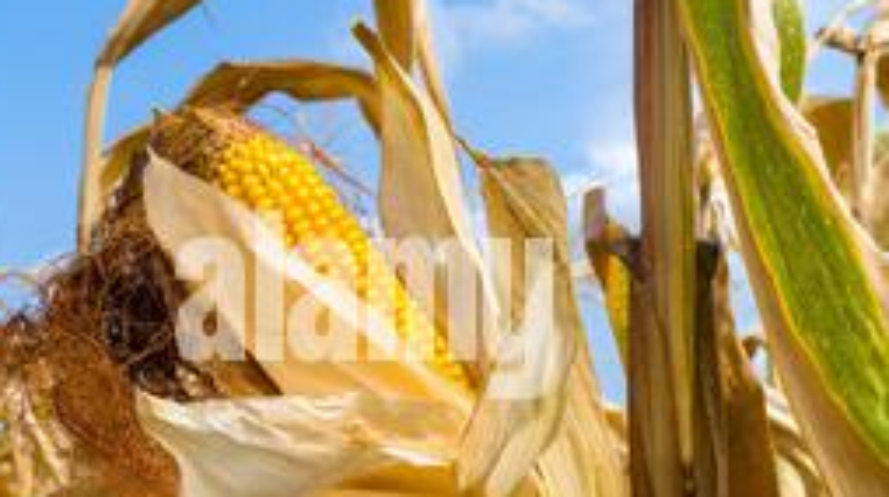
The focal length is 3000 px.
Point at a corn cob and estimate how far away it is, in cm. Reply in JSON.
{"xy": [309, 222], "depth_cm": 122.0}
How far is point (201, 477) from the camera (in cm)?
110.7
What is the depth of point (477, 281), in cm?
117.6
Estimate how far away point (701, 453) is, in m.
1.148
